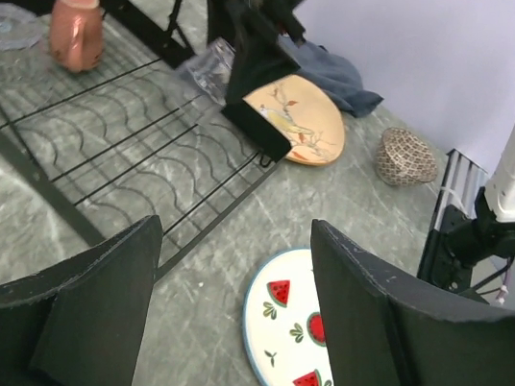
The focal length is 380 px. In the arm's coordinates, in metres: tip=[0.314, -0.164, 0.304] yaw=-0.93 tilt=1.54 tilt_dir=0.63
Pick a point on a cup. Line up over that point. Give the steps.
Cup: at (75, 31)
Going straight down, the gripper lands at: (139, 369)
Gap right in the picture ≈ -0.158 m
Gap up in the picture ≈ 0.346 m
Picture right, in the arm's axes = (cos(yaw), sin(yaw)) = (cos(-0.93), sin(-0.93)) = (0.598, -0.802)
Picture up, in the arm's axes = (-sin(yaw), cos(yaw)) = (0.802, 0.598)
Move = gap right × picture right + gap up × picture up = -0.158 × (0.598, -0.802) + 0.346 × (0.802, 0.598) = (0.183, 0.334) m
Goal = tip + move = (0.314, -0.164) + (0.183, 0.334) = (0.497, 0.170) m
Distance to move = √(0.183² + 0.334²) = 0.381 m
Lined up before the move (within 0.02 m)? 0.381 ≥ 0.02, so no
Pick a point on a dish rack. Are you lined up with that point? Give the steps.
Dish rack: at (111, 150)
Going straight down, the gripper lands at: (139, 369)
Gap right in the picture ≈ -0.085 m
Gap up in the picture ≈ 0.253 m
Picture right, in the arm's axes = (cos(yaw), sin(yaw)) = (cos(-0.93), sin(-0.93)) = (0.598, -0.802)
Picture up, in the arm's axes = (-sin(yaw), cos(yaw)) = (0.802, 0.598)
Move = gap right × picture right + gap up × picture up = -0.085 × (0.598, -0.802) + 0.253 × (0.802, 0.598) = (0.152, 0.219) m
Goal = tip + move = (0.314, -0.164) + (0.152, 0.219) = (0.466, 0.055) m
Distance to move = √(0.152² + 0.219²) = 0.267 m
Lined up (within 0.02 m)? 0.267 ≥ 0.02, so no
